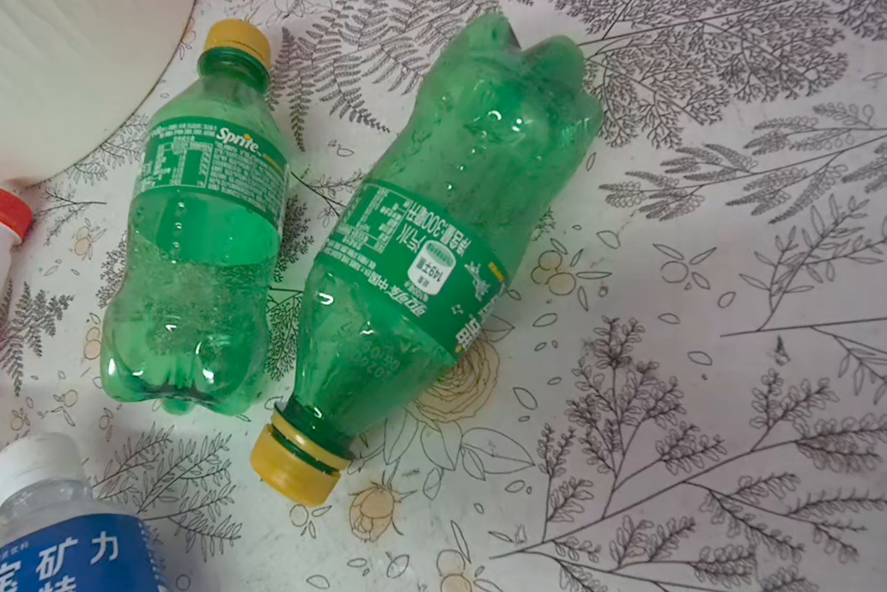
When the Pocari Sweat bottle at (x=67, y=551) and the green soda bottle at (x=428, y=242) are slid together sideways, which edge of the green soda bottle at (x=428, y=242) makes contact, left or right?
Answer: Left
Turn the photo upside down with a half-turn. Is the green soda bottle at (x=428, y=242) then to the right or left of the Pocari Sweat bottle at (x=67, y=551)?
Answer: Left
